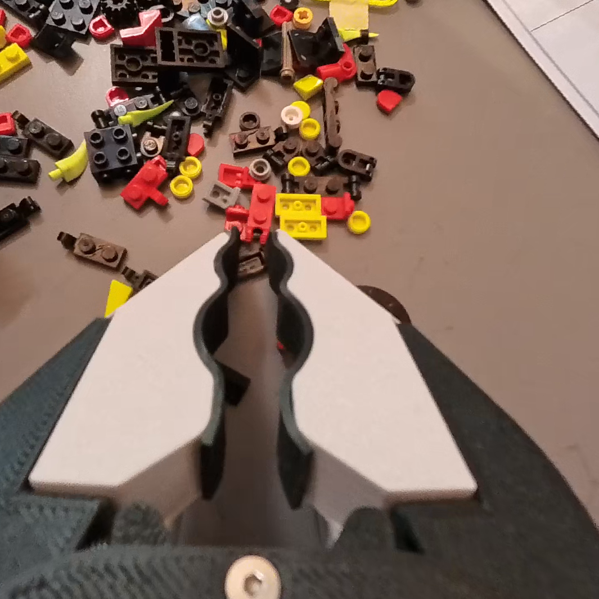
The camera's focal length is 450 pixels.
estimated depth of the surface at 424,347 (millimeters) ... 92
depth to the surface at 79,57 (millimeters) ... 162
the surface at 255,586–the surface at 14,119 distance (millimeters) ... 170
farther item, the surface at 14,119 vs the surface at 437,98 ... surface at 437,98
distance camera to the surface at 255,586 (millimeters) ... 54
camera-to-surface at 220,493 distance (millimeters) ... 141
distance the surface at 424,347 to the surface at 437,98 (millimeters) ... 129
